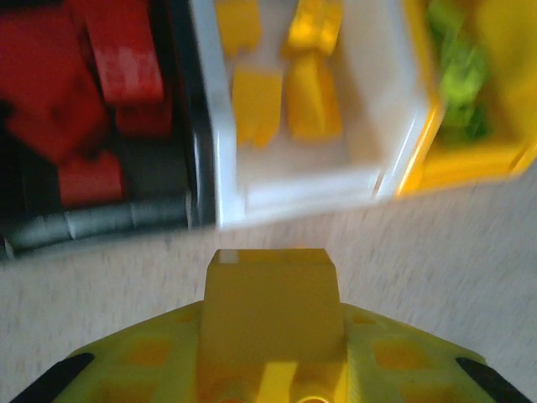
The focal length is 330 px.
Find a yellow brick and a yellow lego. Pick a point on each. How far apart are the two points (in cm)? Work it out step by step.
Yellow brick: pixel (314, 117), depth ~ 21.2 cm
Yellow lego: pixel (256, 96), depth ~ 20.5 cm
Difference across the image ~ 3.9 cm
Depth difference = 21.2 - 20.5 = 0.7 cm
Straight-line distance = sqrt(difference across the image**2 + depth difference**2) = sqrt(3.9**2 + 0.7**2) = 4.0 cm
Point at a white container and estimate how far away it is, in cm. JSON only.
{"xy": [288, 180], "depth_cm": 19.1}
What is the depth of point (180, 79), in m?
0.16
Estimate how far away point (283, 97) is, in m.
0.23
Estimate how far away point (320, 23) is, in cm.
21.5
